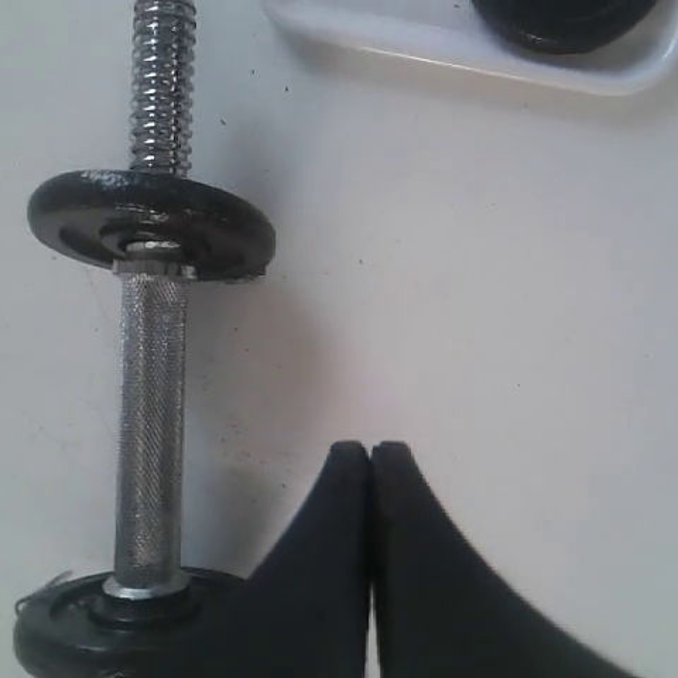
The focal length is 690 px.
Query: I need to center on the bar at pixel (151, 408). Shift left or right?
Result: For the bar at pixel (151, 408), it's left.
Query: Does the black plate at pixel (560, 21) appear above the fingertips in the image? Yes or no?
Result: Yes.
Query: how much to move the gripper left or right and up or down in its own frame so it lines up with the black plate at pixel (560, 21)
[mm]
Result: You'd move 84 mm right and 81 mm up.
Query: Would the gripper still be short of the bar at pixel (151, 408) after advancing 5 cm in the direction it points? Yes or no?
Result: Yes
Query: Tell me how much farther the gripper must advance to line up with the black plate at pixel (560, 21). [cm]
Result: Still 22.3 cm.
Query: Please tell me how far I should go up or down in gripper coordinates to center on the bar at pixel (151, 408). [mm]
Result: Go 56 mm down.
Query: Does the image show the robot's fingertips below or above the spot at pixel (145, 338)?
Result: The robot's fingertips appear below the spot at pixel (145, 338) in the image.
